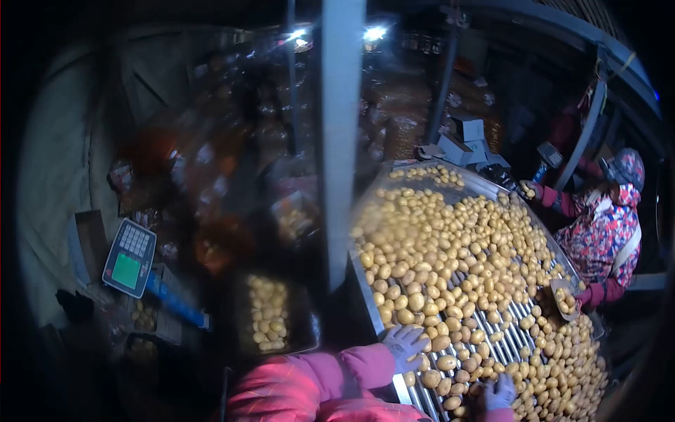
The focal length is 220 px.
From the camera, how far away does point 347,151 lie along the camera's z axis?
0.30 m

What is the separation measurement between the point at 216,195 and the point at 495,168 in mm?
2262

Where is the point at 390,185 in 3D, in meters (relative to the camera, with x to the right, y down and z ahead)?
(0.215, -0.115, 1.009)

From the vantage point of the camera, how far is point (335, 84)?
0.23m

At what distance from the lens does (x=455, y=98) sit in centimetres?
237.2

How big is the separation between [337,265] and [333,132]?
0.35m

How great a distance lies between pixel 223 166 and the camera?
186.0 centimetres

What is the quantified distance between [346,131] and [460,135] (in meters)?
3.02

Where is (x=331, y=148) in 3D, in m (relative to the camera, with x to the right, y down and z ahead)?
(-0.020, -0.085, 0.293)

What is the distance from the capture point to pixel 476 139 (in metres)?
2.25

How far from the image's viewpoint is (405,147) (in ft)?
6.67

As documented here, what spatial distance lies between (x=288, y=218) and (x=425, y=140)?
2129 millimetres

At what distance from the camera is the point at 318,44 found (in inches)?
109.76

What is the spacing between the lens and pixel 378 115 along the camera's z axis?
2101 mm

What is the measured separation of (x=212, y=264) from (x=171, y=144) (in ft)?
3.33

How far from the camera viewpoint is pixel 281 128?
80.59 inches

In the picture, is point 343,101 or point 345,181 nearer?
point 343,101

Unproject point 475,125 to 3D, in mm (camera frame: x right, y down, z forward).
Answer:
(1560, -1018, 2116)

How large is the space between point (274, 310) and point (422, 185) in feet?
2.87
